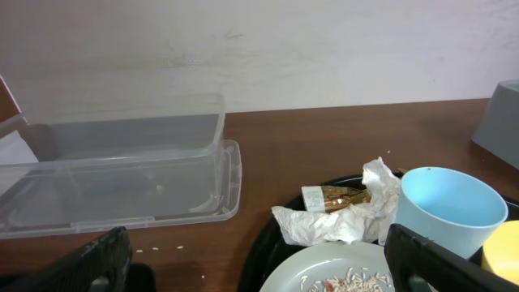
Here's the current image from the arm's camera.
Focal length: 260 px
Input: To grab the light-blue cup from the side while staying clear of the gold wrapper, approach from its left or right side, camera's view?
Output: right
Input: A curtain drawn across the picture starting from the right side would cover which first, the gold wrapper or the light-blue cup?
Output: the light-blue cup
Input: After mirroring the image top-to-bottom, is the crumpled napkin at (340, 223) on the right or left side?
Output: right
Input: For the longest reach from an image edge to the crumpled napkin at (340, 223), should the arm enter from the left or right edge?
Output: left
